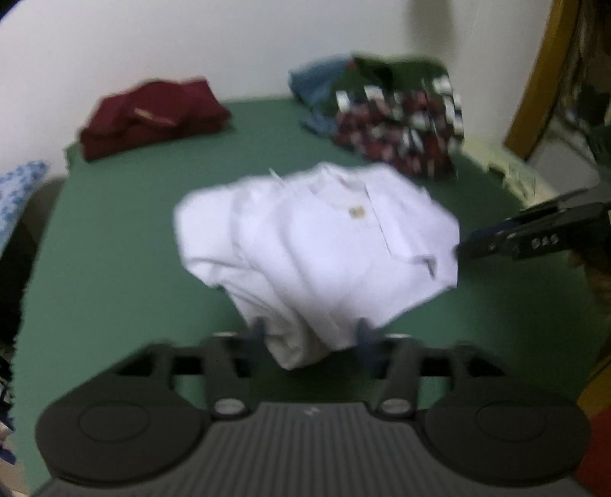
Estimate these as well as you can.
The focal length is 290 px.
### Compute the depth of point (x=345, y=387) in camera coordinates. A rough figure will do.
186 mm

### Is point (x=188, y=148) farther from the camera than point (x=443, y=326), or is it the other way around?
Point (x=188, y=148)

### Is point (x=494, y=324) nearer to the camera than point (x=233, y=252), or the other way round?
Point (x=233, y=252)

